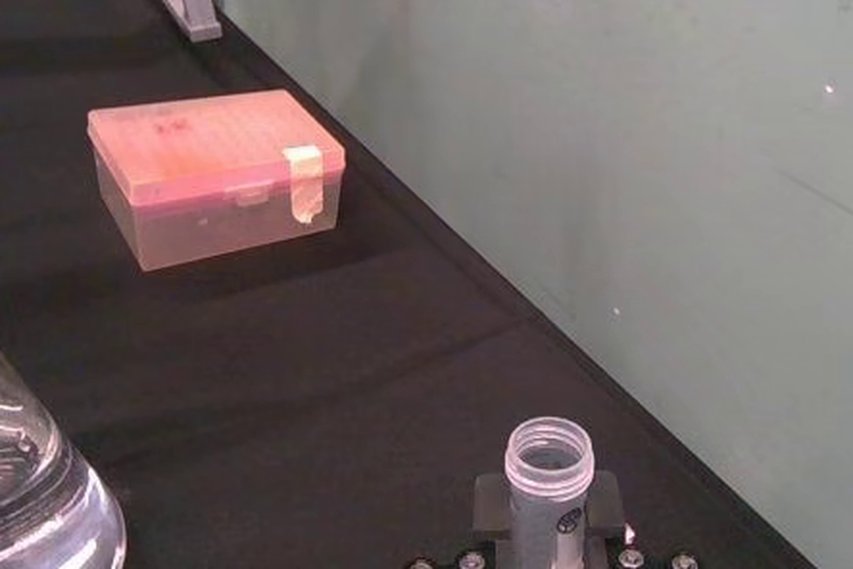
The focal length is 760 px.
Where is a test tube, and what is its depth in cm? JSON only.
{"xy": [550, 466], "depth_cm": 15.2}
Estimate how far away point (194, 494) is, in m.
0.299
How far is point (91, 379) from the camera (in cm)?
33.3
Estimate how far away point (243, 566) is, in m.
0.280
